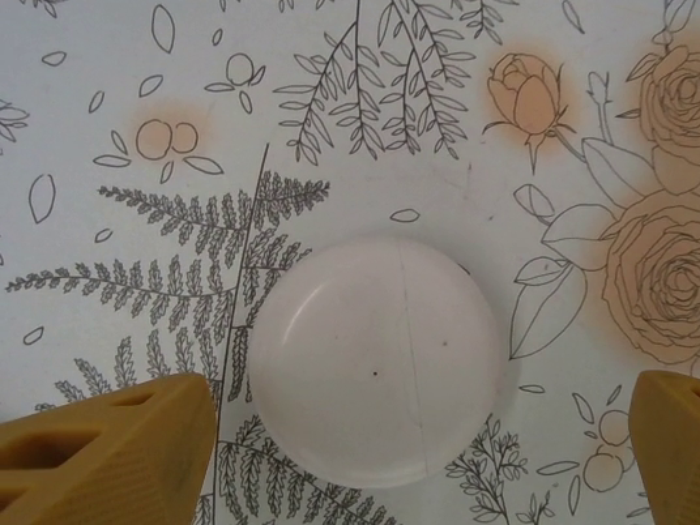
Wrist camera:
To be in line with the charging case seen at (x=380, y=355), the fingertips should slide 0.9 centimeters to the left.
